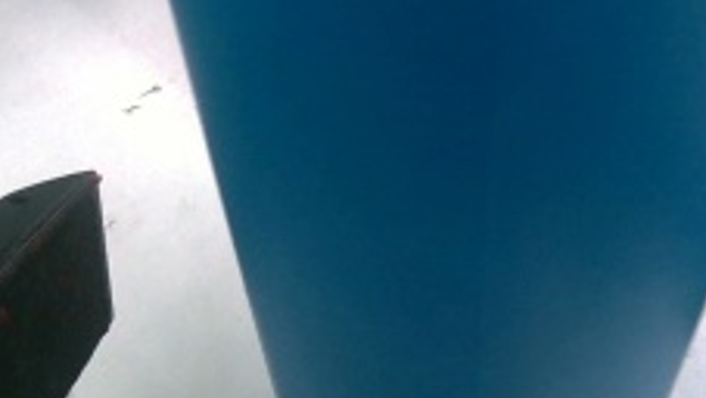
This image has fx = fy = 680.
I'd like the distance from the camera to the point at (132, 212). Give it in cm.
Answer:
22.8 centimeters
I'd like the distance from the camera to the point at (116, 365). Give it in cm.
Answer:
18.7 centimeters
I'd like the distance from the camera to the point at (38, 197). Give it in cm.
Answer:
8.3 centimeters
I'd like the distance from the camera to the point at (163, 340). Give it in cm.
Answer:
19.1 centimeters
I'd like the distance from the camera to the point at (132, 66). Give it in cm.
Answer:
29.0 centimeters
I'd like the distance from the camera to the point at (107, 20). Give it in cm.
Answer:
32.0 centimeters
